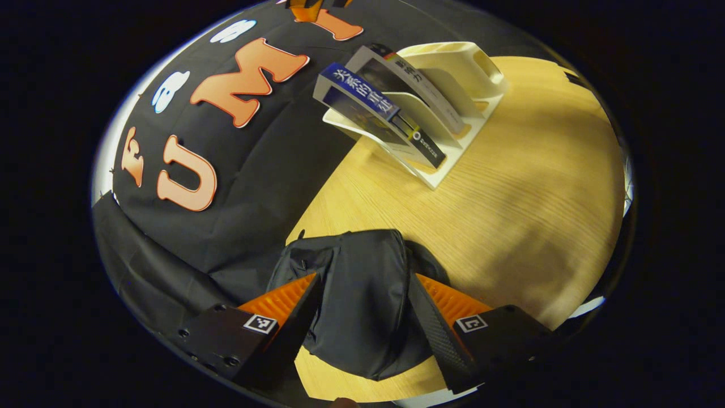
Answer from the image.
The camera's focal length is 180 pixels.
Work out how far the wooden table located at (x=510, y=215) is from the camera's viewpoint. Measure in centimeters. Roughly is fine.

16 cm

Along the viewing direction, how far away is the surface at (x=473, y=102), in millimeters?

213 mm

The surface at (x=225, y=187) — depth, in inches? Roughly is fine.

23 in

